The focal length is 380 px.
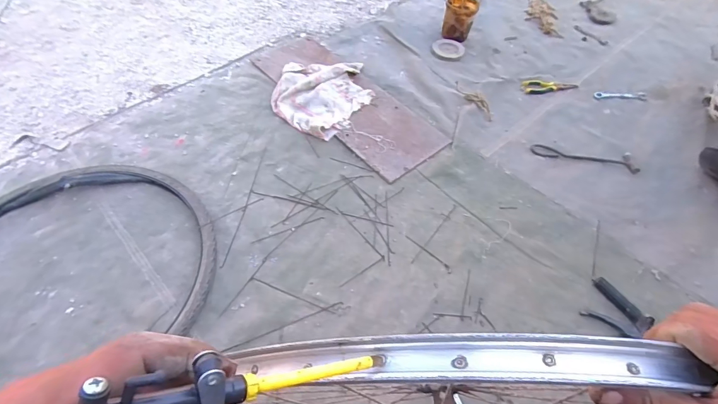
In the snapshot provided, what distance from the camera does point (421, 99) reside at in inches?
48.63

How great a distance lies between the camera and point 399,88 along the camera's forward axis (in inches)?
49.88

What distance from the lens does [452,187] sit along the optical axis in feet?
3.42

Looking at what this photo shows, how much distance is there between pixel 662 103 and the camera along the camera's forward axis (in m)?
1.31

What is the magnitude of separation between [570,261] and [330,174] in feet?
2.11

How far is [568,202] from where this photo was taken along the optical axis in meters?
1.03

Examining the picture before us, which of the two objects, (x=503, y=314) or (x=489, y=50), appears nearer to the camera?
(x=503, y=314)

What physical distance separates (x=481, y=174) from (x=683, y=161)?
1.995 ft

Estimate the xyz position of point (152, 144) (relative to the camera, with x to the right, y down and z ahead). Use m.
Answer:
(-0.598, -0.167, 1.095)

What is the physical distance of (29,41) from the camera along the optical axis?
132.2 cm

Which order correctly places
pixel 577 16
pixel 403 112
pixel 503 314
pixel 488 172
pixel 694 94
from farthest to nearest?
pixel 577 16 > pixel 694 94 > pixel 403 112 > pixel 488 172 > pixel 503 314

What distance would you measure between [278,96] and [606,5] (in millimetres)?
1529

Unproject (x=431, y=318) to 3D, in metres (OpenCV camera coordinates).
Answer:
(0.157, 0.251, 0.816)

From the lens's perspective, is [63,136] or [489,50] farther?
[489,50]

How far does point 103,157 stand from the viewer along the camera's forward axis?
104.9 cm

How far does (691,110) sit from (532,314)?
3.396 feet

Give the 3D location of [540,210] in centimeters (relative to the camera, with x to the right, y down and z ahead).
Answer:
(48.0, 2.3, 100.1)

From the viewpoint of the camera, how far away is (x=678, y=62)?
147.3 centimetres

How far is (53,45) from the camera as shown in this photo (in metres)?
1.32

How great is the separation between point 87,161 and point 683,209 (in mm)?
1621

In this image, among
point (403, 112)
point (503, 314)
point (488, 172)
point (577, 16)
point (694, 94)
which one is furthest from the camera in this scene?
point (577, 16)

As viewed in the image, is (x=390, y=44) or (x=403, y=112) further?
(x=390, y=44)

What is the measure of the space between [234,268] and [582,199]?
3.065 ft
